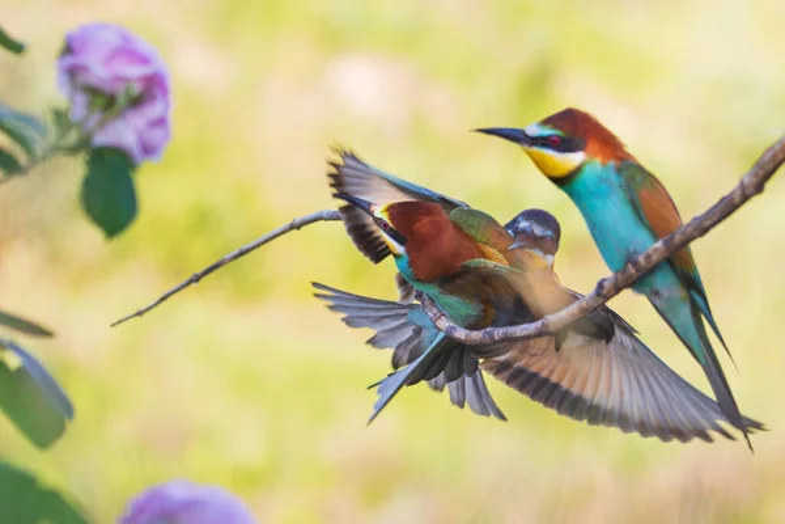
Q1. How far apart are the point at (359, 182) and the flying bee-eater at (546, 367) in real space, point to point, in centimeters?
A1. Around 16.6 cm.

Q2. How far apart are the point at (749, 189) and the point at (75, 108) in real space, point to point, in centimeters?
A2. Around 70.8 cm.

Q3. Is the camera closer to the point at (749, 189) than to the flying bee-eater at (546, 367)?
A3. yes

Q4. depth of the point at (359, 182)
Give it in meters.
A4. Around 1.081 m.

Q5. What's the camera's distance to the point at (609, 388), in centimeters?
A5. Around 105.9 cm.

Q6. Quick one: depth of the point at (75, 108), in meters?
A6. 1.340 m from the camera.

